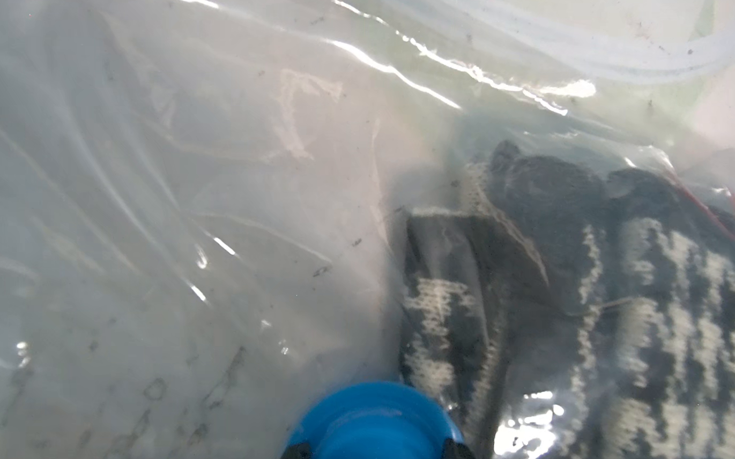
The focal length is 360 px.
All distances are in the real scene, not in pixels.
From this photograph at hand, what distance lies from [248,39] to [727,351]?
17.1 cm

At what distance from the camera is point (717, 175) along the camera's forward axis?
0.568 ft

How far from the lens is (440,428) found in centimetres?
8.2

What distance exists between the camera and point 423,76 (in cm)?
11.4

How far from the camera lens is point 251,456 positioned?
0.09 meters

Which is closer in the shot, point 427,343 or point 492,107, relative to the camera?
point 427,343

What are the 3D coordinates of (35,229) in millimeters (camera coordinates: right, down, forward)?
(-71, 0, 79)

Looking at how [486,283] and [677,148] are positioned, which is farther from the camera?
[677,148]

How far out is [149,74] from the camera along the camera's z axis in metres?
0.09

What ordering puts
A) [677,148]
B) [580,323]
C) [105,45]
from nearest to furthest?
[105,45]
[580,323]
[677,148]

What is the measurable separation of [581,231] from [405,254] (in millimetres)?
59

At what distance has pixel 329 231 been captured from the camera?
0.10m

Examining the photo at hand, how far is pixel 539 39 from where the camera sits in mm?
131

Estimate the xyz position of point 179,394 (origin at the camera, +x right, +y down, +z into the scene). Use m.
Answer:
(-0.046, 0.038, 0.088)

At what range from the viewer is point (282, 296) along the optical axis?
97mm

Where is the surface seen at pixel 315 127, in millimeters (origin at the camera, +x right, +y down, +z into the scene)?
(-14, -26, 101)

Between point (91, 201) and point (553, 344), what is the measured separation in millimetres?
123

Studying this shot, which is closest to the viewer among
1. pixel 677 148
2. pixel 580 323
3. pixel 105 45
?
pixel 105 45

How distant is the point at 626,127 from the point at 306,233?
0.14 m

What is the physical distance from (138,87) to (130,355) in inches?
2.31

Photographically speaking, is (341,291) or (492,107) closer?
(341,291)

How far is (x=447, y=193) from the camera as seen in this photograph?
0.380ft
